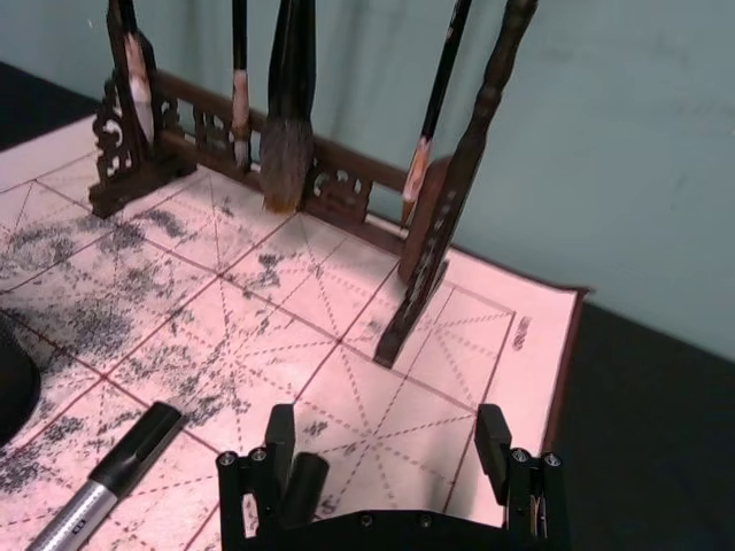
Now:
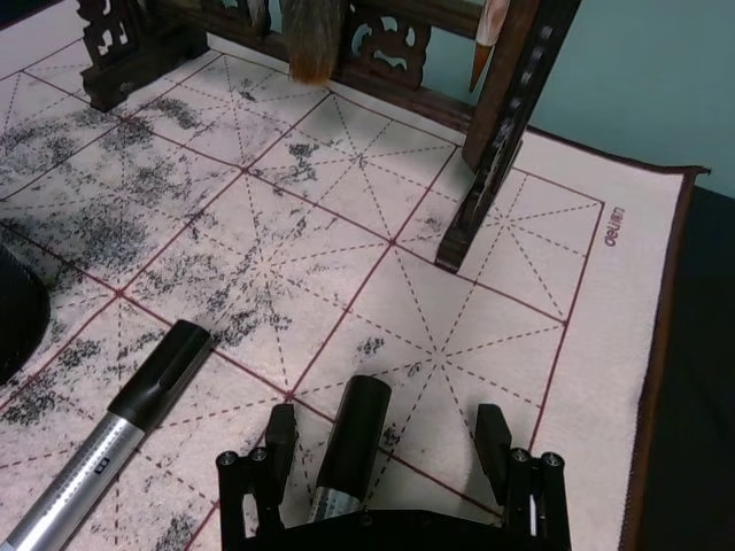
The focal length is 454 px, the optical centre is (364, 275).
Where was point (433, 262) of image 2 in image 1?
[372, 358]
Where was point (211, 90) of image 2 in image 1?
[197, 204]
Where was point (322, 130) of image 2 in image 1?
[287, 243]
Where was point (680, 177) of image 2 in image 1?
[573, 295]
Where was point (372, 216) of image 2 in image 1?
[324, 318]
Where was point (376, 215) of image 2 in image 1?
[327, 317]
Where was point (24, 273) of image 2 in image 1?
[23, 356]
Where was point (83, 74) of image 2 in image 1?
[90, 189]
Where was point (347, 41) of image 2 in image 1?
[310, 183]
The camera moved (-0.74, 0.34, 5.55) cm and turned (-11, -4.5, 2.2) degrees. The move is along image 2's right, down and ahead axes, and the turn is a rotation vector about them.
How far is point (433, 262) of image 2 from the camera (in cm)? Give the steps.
Same point in image 1: (372, 358)
Lens distortion: small
Without the rotation = (372, 358) rotated by (11, 4.5, -2.2) degrees = (409, 269)
Disparity in x = 409 - 433 = -24 px
Pixels from centre = 409 - 364 = 45 px
Depth = (focal length * move right - pixels from centre * move ahead) / disparity = (454 * (-0.74) - 45 * 5.55) / (-24) = (-335.96 - 249.75) / (-24) = -585.71 / (-24) = 24.4 cm
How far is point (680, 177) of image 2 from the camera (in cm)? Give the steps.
Same point in image 1: (573, 295)
Lens distortion: small
Without the rotation = (573, 295) rotated by (11, 4.5, -2.2) degrees = (620, 197)
Disparity in x = 620 - 680 = -60 px
Pixels from centre = 620 - 364 = 256 px
Depth = (focal length * move right - pixels from centre * move ahead) / disparity = (454 * (-0.74) - 256 * 5.55) / (-60) = (-335.96 - 1420.8) / (-60) = -1756.76 / (-60) = 29.3 cm
